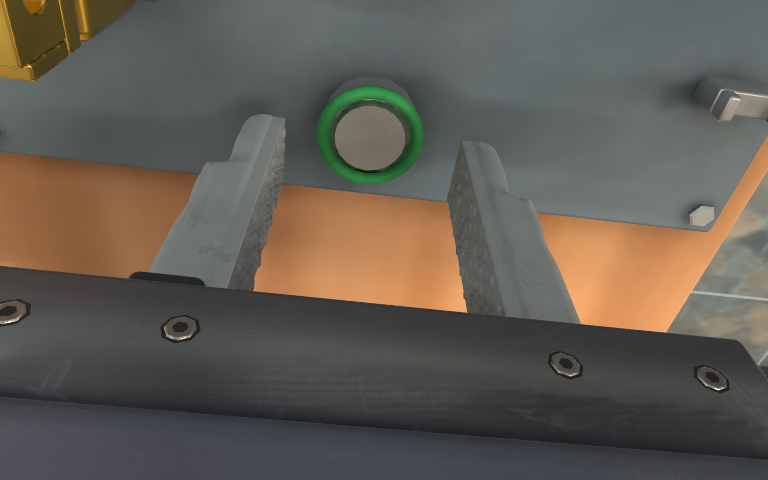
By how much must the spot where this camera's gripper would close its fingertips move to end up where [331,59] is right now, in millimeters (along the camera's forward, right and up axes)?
(10, -12, 32)

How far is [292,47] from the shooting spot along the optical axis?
0.557ft

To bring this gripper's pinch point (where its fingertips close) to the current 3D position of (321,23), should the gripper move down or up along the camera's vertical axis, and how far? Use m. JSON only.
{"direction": "up", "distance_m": 0.041}

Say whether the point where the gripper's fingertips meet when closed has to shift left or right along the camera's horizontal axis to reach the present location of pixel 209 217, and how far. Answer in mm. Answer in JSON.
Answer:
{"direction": "left", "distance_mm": 31}

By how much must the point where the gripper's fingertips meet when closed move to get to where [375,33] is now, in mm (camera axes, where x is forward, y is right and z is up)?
(5, 2, 39)

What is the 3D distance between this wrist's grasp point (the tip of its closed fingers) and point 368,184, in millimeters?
37

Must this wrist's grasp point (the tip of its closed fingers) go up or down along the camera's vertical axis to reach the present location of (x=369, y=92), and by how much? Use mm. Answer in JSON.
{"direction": "up", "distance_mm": 19}

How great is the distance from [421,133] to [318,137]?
3.2 cm

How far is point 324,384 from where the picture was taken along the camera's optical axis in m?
0.07

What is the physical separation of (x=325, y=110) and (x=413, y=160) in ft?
0.10

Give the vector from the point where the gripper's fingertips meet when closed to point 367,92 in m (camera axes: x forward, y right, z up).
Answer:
(0.000, -0.001, 0.019)

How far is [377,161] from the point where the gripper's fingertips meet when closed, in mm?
14

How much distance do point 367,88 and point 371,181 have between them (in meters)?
0.03

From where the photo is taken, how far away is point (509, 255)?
0.11 m

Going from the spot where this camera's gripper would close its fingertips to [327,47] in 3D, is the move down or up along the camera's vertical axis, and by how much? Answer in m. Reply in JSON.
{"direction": "up", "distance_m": 0.035}

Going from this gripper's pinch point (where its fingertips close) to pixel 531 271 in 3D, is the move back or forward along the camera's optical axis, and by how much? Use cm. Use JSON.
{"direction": "back", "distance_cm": 5.1}

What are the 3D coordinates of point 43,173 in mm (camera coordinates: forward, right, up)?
(204, -125, 24)

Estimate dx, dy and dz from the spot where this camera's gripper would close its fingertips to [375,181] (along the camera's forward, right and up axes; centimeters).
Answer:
(1.8, 0.1, -0.5)

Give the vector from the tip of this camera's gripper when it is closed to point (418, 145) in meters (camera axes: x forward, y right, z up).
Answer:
(0.010, 0.015, 0.006)

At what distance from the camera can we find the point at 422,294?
0.24 m
